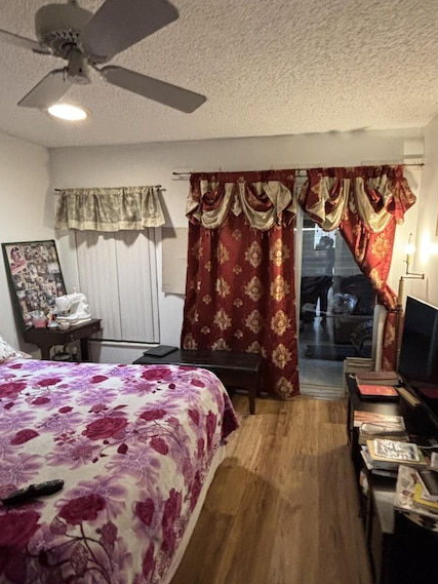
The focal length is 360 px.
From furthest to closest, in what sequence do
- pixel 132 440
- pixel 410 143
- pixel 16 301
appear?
1. pixel 16 301
2. pixel 410 143
3. pixel 132 440

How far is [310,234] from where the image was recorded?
3.45 m

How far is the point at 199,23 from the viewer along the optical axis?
1642 mm

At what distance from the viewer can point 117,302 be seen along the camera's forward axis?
3949 mm

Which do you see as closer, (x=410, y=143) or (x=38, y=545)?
(x=38, y=545)

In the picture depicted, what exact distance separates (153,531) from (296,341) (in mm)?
2397

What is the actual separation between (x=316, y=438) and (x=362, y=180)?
2181 millimetres

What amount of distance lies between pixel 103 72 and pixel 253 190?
1.99 meters

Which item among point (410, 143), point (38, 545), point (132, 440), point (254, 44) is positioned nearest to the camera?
point (38, 545)

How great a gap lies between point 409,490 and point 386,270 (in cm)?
217

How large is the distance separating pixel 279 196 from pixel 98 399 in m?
2.28

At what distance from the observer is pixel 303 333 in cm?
422

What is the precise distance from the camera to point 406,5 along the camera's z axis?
147 centimetres

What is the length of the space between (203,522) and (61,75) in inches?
89.3

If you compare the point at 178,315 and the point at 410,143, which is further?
the point at 178,315

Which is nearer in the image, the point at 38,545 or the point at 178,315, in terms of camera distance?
the point at 38,545

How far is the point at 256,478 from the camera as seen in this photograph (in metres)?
2.22

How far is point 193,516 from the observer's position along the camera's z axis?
1686 millimetres

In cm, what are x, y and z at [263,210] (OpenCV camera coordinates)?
(42, -72, 328)

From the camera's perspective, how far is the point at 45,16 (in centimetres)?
127

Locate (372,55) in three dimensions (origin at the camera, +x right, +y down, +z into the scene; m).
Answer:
(0.80, -1.21, 1.86)

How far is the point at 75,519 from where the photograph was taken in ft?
3.40

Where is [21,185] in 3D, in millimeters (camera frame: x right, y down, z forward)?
(-1856, -991, 3600)
